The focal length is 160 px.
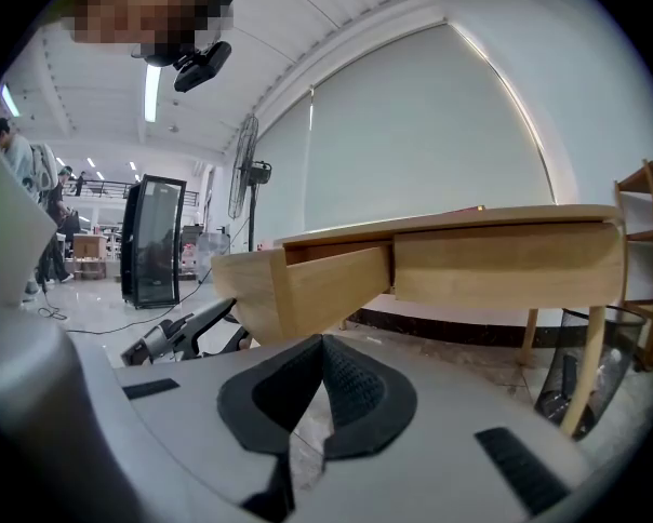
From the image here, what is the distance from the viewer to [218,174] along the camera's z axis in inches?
137.45

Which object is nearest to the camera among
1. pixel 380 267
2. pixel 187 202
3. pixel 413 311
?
pixel 380 267

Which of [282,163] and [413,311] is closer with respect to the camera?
[413,311]

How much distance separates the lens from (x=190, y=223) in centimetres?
600.2

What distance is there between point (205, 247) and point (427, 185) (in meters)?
2.905

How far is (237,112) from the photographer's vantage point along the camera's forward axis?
1968mm

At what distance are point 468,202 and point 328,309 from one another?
3.211 feet

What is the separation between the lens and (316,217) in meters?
1.420

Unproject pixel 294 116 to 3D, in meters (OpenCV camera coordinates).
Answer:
(-0.420, -1.926, 1.671)

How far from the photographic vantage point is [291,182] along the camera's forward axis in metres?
1.676

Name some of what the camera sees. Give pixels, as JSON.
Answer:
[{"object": "standing fan", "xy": [242, 158]}, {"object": "glass-door cabinet", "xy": [154, 239]}]

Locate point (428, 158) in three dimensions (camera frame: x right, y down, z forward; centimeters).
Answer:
(62.8, -62.2, 78.8)

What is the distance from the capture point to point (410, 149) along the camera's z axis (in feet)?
2.795

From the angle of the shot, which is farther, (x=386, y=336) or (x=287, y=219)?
(x=287, y=219)

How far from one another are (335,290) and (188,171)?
8.998 m

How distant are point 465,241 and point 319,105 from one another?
6.933 feet

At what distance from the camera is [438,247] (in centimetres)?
22.4

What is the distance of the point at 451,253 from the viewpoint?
21.1cm
